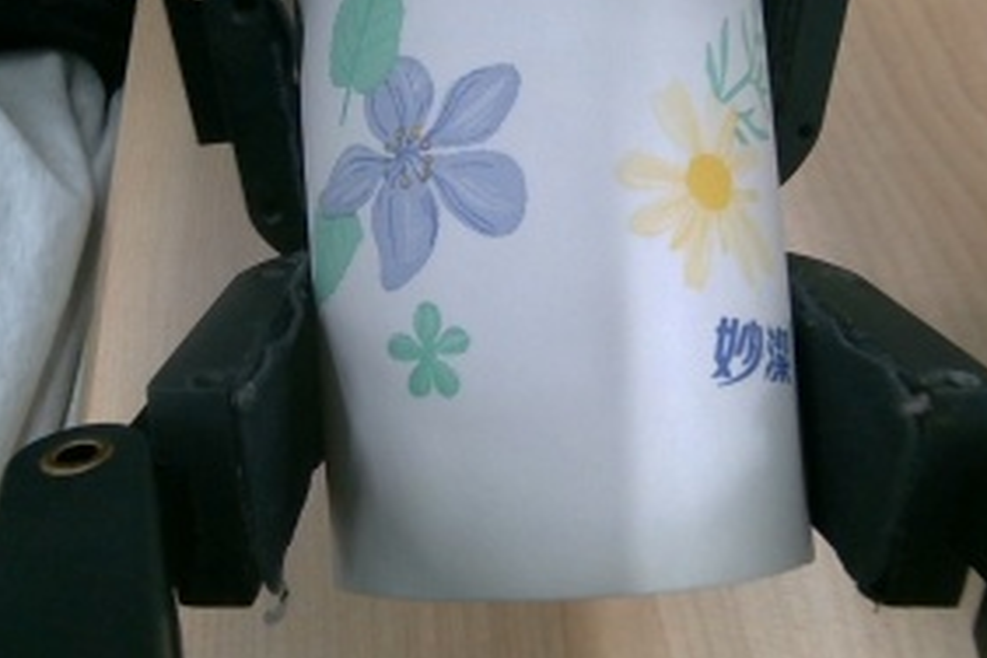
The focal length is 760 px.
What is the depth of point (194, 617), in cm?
17.3
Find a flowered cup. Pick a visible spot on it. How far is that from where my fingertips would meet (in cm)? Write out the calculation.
Where the fingertips would meet: pixel (538, 309), depth ≈ 11.2 cm
Flowered cup: pixel (554, 285), depth ≈ 6.7 cm
Forward = object depth − fingertip depth = 6.7 − 11.2 = -4.5 cm
Right of the fingertips ≈ -0.2 cm
Down from the fingertips ≈ -0.5 cm
Distance = √(forward² + right² + down²) = √((-4.5)² + (-0.2)² + (-0.5)²) = 4.5 cm
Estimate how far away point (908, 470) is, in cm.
6.5
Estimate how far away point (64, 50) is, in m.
0.281
